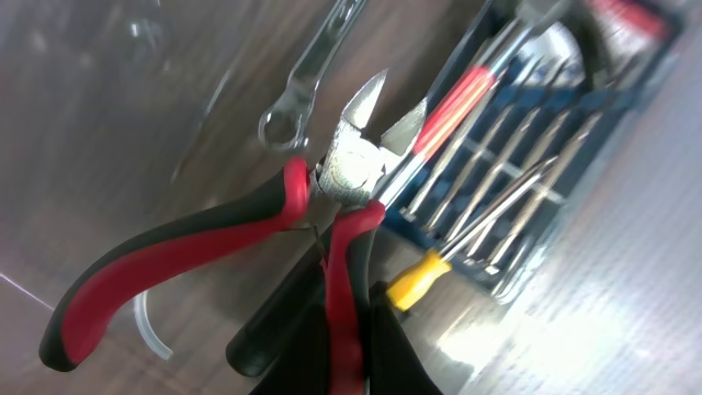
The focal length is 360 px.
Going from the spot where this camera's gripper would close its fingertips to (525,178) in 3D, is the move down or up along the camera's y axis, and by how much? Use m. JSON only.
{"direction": "up", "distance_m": 0.042}

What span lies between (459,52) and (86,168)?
0.551 feet

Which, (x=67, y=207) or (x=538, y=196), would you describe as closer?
(x=538, y=196)

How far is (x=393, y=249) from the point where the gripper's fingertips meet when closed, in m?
0.06

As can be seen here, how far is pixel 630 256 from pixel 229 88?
187 millimetres

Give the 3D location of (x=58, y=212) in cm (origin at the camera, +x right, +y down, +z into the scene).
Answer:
(-13.5, 0.6, 16.1)

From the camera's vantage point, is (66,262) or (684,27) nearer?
(684,27)

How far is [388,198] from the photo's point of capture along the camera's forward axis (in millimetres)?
136

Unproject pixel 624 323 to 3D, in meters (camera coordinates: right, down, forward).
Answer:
(0.117, 0.054, 0.152)

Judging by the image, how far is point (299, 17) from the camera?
152 mm

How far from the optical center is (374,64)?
0.497 feet

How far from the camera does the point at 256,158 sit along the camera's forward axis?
0.16 m

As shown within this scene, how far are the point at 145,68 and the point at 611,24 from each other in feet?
0.63

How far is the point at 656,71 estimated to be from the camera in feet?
0.45

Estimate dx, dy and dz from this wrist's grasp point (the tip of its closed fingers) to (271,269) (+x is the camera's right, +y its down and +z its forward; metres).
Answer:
(-0.036, -0.003, 0.063)

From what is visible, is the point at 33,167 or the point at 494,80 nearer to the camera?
the point at 494,80

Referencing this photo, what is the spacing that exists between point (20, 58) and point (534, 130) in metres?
0.22

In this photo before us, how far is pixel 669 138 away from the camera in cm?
14.8

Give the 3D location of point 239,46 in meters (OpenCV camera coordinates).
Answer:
(-0.050, -0.066, 0.154)

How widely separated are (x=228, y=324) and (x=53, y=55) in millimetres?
144

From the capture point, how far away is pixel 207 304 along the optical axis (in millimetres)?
160

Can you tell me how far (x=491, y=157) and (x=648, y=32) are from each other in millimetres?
76

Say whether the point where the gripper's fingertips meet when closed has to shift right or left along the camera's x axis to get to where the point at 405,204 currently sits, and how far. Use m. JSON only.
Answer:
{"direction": "right", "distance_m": 0.021}

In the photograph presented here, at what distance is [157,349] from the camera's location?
6.41 inches

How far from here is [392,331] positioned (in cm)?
7.6
